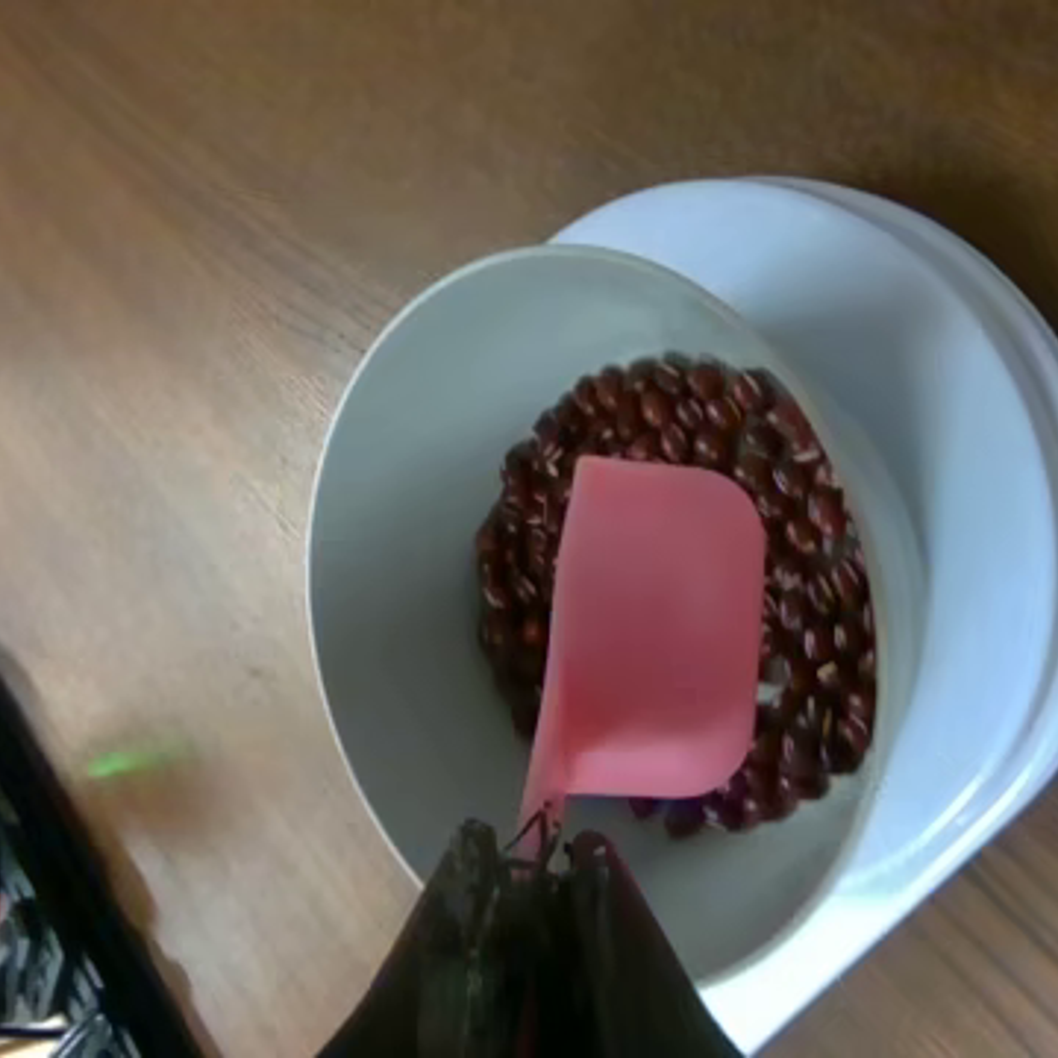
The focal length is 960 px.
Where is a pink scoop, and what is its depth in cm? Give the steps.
Location: (648, 709)
Endpoints: (633, 794), (680, 468)
Apparent size = √((680 − 633)² + (794 − 468)²) = 329 px
Physical size ≈ 4.2 cm
Distance = focal length × physical size / apparent size = 960 × 4.2 / 329 = 12.3 cm
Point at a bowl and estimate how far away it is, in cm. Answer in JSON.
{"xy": [542, 312], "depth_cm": 17.0}
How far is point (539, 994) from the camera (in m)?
0.064
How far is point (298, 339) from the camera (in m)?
0.329
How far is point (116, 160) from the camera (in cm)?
40.1
